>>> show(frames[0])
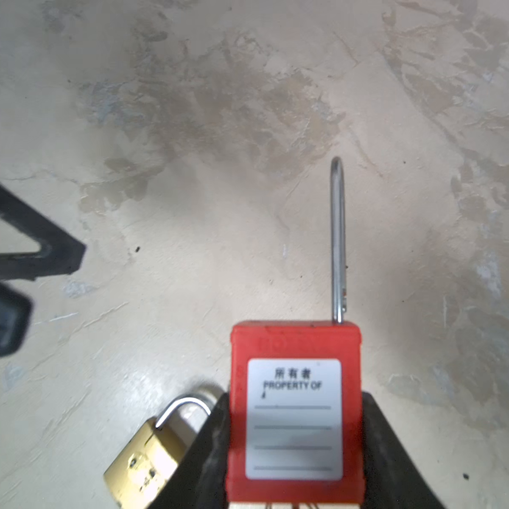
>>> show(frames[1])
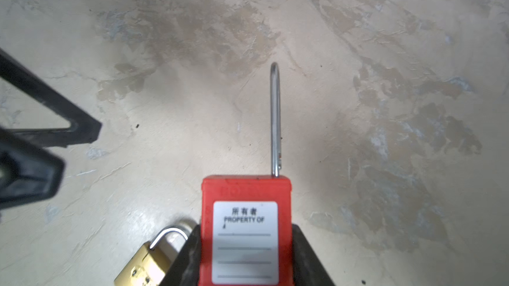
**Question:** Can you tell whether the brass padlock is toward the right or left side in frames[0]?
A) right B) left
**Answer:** B) left

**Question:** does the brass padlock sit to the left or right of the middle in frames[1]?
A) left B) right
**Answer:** A) left

